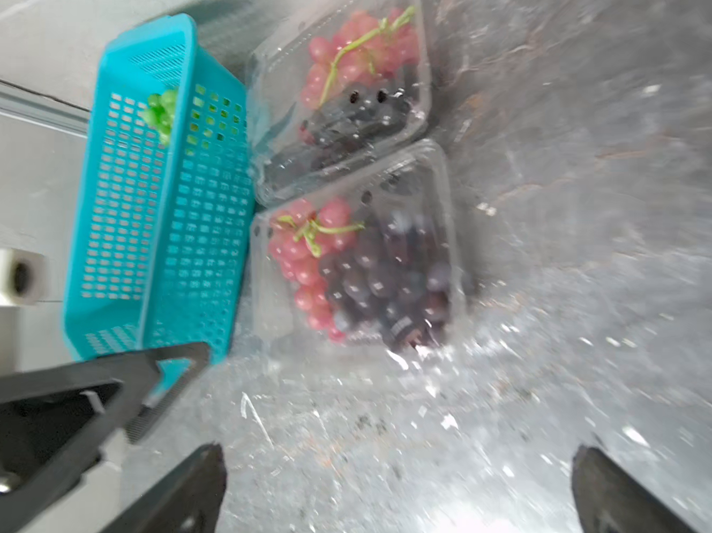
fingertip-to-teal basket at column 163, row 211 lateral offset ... 21.0 centimeters to the left
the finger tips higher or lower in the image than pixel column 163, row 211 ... lower
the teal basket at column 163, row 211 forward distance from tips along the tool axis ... 23.2 centimeters
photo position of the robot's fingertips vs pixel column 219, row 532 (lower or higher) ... higher
